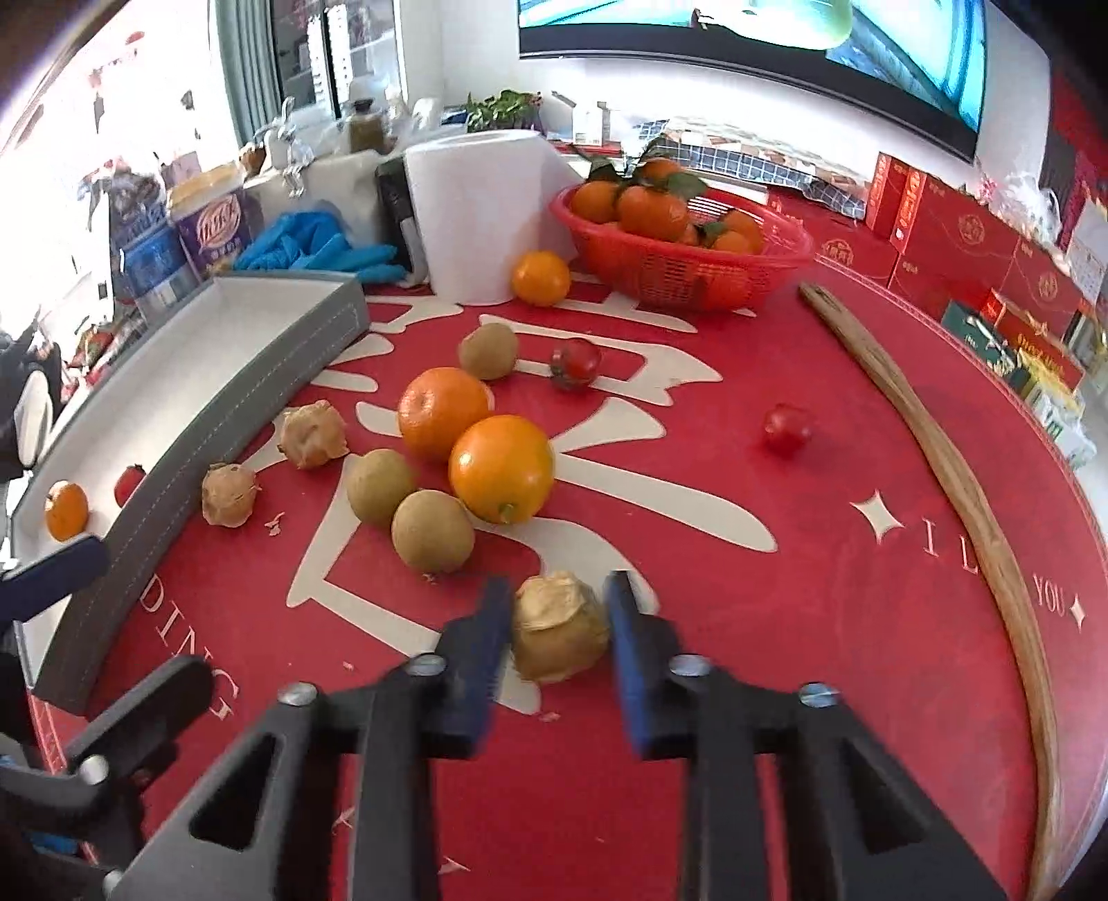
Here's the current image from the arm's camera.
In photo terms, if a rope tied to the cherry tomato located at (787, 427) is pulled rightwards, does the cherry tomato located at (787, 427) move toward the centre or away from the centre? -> away from the centre
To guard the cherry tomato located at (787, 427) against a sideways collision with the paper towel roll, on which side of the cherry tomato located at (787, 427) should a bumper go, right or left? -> left
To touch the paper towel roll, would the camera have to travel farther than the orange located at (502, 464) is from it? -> yes
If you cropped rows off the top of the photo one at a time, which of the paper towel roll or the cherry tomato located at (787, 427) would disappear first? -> the paper towel roll
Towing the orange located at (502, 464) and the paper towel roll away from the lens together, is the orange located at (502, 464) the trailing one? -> yes
